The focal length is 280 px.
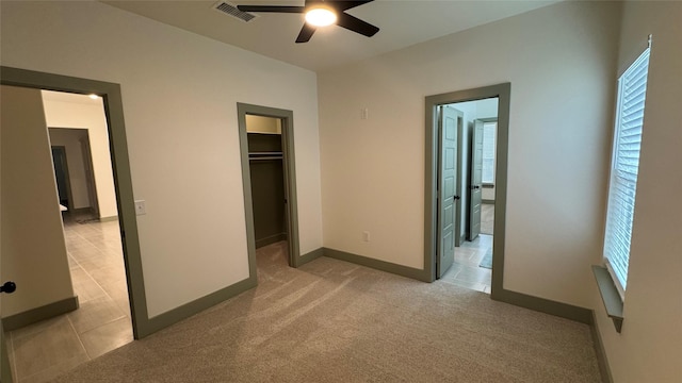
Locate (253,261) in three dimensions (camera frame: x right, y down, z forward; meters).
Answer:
(-1.04, 0.83, 3.36)

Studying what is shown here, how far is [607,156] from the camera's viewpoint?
7.50 feet

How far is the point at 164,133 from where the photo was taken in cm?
255

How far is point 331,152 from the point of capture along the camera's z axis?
160 inches

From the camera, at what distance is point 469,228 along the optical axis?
16.4ft

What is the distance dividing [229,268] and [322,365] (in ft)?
5.20

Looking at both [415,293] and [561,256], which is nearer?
[561,256]

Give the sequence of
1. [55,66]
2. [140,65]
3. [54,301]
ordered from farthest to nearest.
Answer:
[54,301] → [140,65] → [55,66]

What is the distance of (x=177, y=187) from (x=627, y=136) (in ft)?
11.7

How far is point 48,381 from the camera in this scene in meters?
2.02

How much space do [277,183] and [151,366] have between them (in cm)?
344

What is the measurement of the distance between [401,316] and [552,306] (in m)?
1.40

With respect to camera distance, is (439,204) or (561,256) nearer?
(561,256)

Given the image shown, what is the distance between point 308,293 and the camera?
10.5 feet

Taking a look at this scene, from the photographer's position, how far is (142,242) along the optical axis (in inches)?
97.0

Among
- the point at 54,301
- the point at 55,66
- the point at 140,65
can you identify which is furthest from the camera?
the point at 54,301

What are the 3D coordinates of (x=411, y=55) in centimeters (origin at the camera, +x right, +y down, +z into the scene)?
(80, -153, 319)

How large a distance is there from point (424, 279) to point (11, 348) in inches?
155

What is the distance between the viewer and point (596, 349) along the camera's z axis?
2.15 m

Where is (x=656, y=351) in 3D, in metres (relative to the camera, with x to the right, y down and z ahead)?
(1.26, 0.64, 1.13)

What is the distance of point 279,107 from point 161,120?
54.6 inches

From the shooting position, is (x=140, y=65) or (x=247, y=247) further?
(x=247, y=247)

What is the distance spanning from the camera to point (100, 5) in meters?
2.14
